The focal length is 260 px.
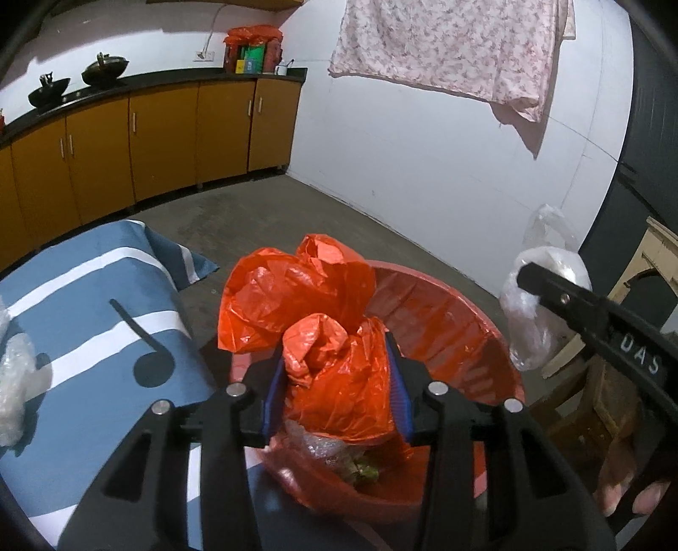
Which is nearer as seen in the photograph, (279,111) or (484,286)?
(484,286)

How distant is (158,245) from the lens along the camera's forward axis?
0.39 m

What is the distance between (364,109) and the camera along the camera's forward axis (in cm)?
127.1

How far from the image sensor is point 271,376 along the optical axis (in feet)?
0.27

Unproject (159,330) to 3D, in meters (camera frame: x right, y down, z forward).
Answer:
(-0.150, 0.045, 0.178)

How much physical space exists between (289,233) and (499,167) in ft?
3.51

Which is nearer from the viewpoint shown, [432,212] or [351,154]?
[432,212]

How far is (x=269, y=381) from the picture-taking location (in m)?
0.08

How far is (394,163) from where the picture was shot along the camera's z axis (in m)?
1.30

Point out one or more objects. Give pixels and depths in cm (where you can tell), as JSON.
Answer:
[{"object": "concrete floor", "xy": [296, 212], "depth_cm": 145.7}, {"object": "desk", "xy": [84, 305]}, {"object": "orange plastic bag", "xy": [296, 297], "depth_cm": 10.7}]

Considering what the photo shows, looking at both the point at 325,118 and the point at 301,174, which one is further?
the point at 301,174

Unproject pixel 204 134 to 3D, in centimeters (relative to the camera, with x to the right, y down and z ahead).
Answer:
(-79.5, -84.7, 122.9)

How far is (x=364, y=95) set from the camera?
4.027 ft

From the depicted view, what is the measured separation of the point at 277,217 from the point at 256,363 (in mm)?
1382

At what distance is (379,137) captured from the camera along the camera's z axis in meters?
1.29

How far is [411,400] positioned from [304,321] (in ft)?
0.17

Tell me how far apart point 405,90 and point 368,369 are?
4.694 feet

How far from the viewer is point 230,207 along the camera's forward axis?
1381mm
